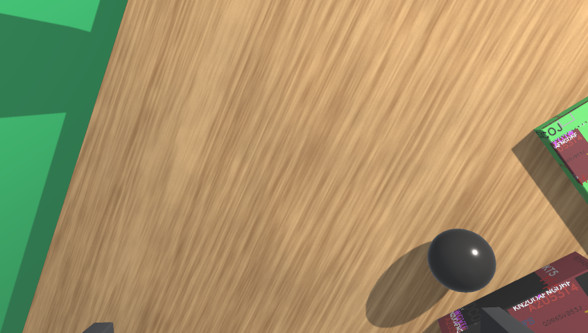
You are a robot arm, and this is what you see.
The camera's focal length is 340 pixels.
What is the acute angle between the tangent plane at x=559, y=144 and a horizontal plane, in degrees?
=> 1
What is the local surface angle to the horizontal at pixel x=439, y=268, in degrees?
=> 51
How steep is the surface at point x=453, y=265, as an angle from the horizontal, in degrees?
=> 25
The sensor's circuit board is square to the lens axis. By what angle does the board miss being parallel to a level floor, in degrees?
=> 15
